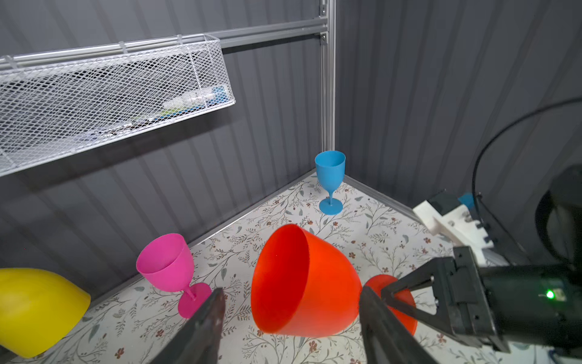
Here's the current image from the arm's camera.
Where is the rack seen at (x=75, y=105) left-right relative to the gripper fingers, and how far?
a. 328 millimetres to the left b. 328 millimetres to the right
a
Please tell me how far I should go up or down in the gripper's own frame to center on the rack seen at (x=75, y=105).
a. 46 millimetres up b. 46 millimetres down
a
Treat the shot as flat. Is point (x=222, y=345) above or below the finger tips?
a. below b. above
a
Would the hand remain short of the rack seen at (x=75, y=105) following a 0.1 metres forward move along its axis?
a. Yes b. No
a
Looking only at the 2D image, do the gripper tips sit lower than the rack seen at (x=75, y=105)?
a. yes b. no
a
